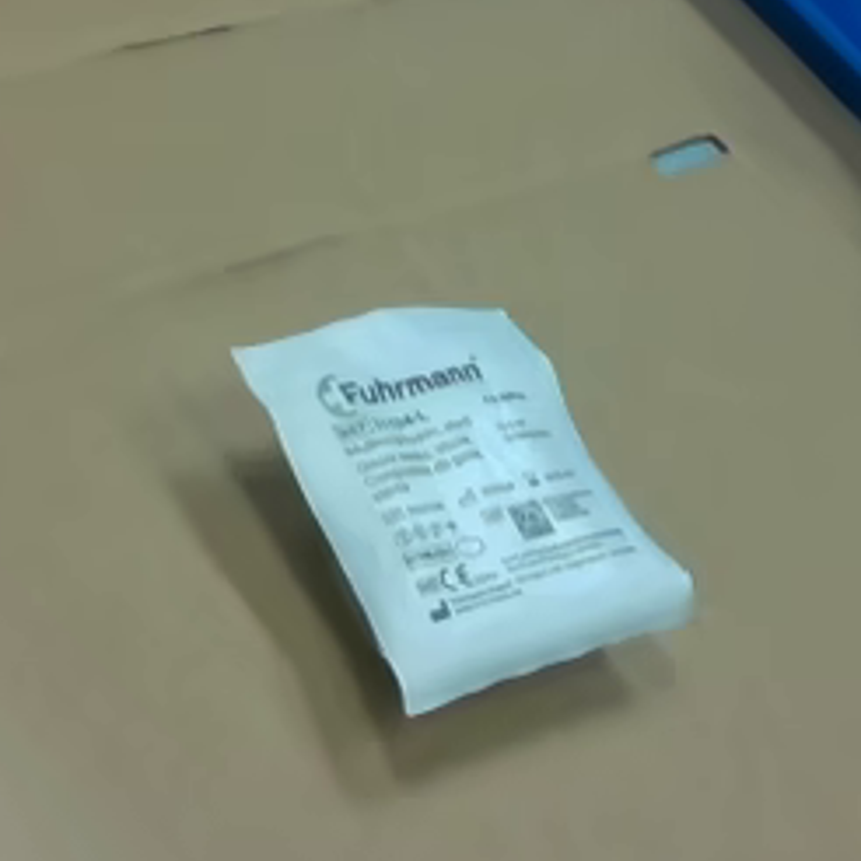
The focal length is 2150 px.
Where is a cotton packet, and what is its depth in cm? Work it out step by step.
Position in the image: (463, 505)
Edge pixels: (385, 308), (557, 664)
Size in the image = sqrt((557 - 385)**2 + (664 - 308)**2) = 395 px
Real size ~ 8.6 cm
Distance from the camera = focal length * real size / size in the image = 2150 * 8.6 / 395 = 46.8 cm
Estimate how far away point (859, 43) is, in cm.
61.7
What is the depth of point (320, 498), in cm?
42.7
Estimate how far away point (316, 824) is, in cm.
41.0
